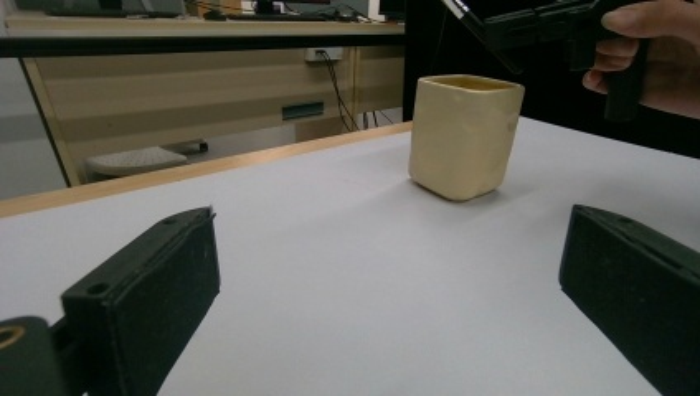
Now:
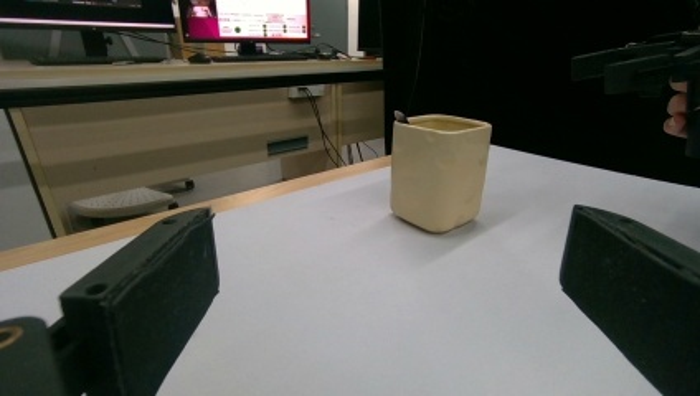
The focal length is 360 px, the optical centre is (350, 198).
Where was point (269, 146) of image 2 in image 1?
[284, 110]
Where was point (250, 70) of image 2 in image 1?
[266, 29]
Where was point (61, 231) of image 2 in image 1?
[76, 182]
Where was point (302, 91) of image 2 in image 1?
[320, 54]
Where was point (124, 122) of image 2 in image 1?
[138, 79]
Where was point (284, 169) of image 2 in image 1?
[298, 133]
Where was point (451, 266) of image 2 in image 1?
[471, 235]
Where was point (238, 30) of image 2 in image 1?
out of view
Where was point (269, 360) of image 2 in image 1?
[277, 319]
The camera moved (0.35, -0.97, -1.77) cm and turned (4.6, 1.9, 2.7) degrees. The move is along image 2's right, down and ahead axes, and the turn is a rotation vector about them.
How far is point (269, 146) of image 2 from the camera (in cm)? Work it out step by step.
In image 1: (284, 110)
Lens distortion: small
Without the rotation = (284, 110) rotated by (-4.6, -1.9, -2.7) degrees = (269, 143)
Shift in y = 143 − 146 = -3 px, too small to triangulate
Estimated depth ≈ 160.7 cm
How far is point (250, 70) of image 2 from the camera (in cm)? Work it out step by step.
In image 1: (266, 29)
Lens distortion: small
Without the rotation = (266, 29) rotated by (-4.6, -1.9, -2.7) degrees = (249, 66)
Shift in y = 66 − 70 = -4 px, too small to triangulate
Estimated depth ≈ 134.8 cm
